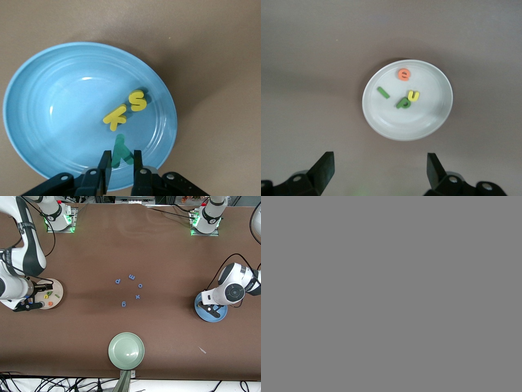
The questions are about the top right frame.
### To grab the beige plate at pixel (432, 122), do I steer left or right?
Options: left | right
right

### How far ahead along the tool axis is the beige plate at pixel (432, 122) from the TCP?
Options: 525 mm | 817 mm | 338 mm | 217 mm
217 mm

